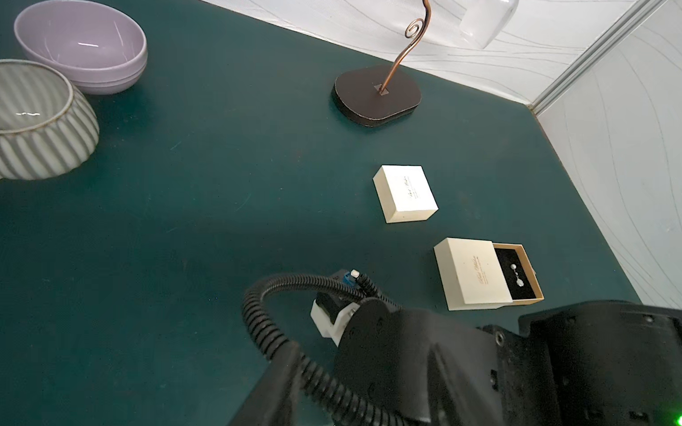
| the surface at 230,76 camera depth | 48.3 centimetres. |
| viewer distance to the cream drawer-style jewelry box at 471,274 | 41.5 centimetres. |
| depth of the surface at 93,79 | 34.8 centimetres. |
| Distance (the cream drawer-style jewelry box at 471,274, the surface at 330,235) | 20.4 centimetres. |
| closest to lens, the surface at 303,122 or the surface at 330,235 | The surface at 330,235. |
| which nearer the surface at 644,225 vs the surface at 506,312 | The surface at 506,312. |
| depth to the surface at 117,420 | 27.3 centimetres. |
